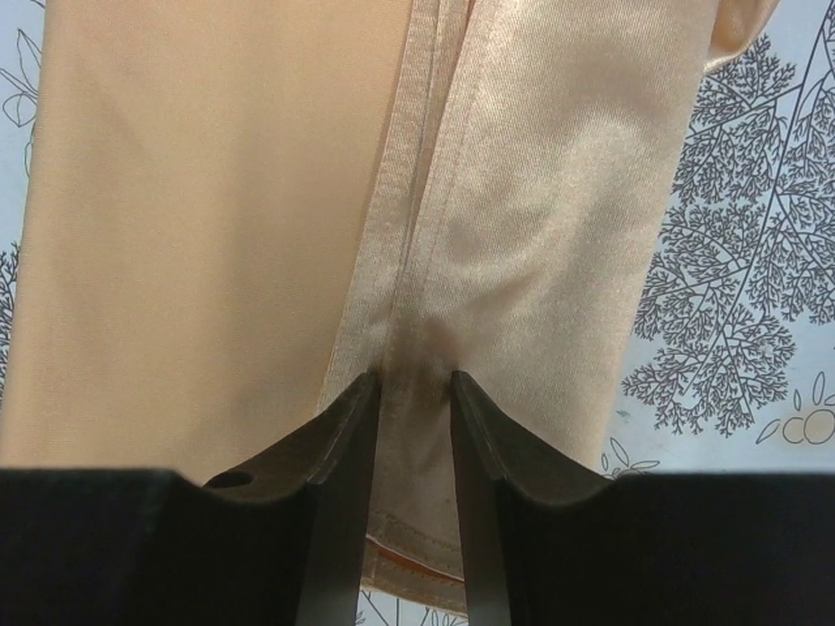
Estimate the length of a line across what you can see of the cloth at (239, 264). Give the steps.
Real span ≈ 17.6 cm
Endpoints: (23, 240), (634, 308)
Apparent span = √((634 − 23)² + (308 − 240)²) = 615 px
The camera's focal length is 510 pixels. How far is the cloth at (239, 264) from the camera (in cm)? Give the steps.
Depth = focal length × real span ÷ apparent span = 510 × 17.6 ÷ 615 = 14.6 cm
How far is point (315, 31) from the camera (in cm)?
13.8
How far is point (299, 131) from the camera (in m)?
0.142
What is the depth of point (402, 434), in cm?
15.0
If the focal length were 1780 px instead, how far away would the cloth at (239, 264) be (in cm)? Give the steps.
Depth = focal length × real span ÷ apparent span = 1780 × 17.6 ÷ 615 = 50.9 cm
